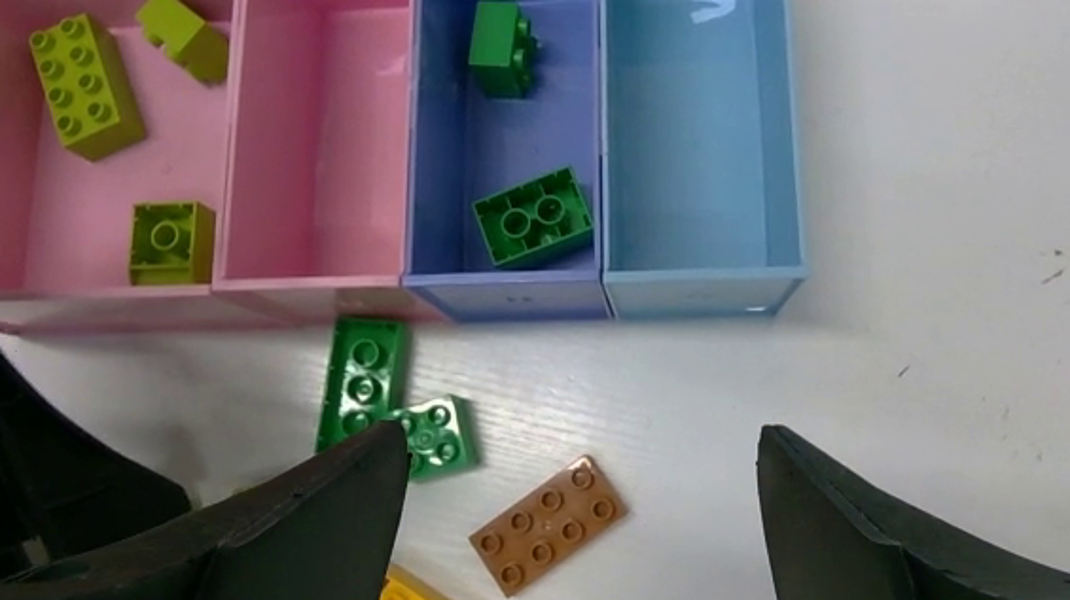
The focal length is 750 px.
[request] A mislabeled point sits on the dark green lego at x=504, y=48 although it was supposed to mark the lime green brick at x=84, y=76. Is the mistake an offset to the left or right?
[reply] right
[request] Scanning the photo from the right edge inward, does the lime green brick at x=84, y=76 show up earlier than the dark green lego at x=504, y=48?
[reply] no
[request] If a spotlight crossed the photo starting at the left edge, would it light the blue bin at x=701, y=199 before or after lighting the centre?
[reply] after
